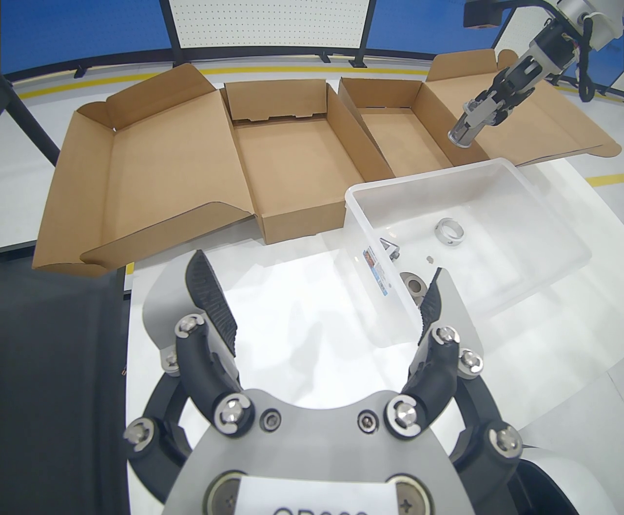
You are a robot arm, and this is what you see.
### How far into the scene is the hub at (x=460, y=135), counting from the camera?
~36.8 cm

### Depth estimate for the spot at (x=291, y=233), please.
~34.1 cm

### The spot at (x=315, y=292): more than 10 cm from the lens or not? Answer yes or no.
yes

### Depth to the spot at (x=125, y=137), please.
~40.6 cm

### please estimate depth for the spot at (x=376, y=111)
~53.9 cm

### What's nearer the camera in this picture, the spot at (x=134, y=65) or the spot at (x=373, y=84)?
the spot at (x=373, y=84)

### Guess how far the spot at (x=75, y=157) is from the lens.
~33.1 cm

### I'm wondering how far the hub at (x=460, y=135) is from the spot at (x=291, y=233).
~32.0 cm

